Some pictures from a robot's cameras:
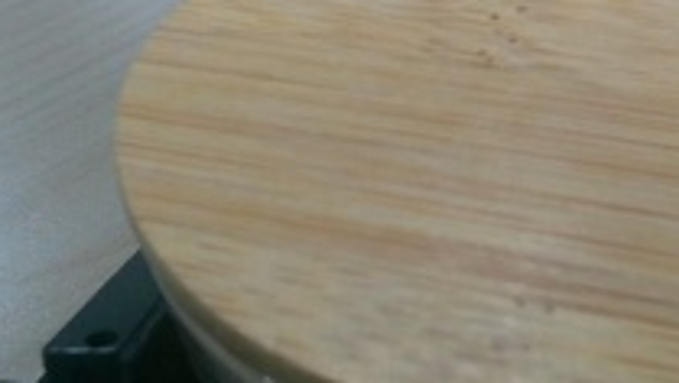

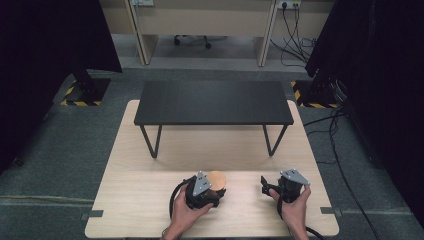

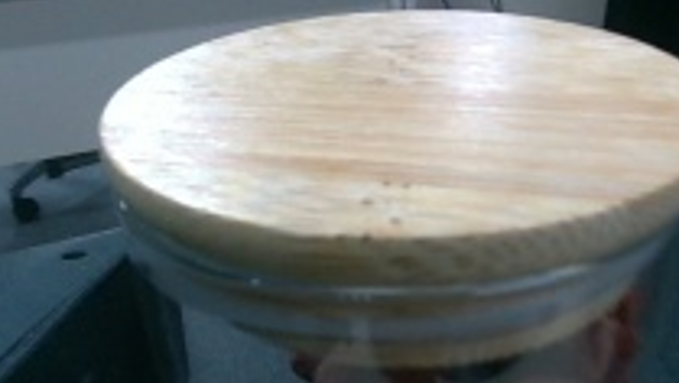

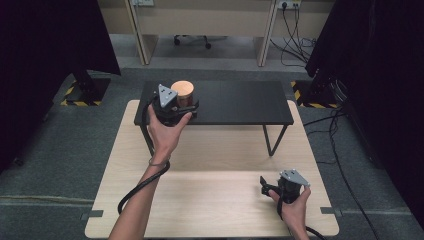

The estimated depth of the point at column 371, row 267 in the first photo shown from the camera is 5.4 centimeters.
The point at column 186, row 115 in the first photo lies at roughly 6.8 centimeters from the camera.
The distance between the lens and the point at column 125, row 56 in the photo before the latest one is 144.3 centimeters.
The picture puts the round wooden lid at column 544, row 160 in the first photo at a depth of 6.1 centimeters.
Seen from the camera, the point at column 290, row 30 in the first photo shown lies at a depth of 7.7 centimeters.
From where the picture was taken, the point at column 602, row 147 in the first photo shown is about 6.1 centimeters away.
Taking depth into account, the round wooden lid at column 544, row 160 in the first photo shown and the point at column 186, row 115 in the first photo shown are 3.3 centimeters apart.
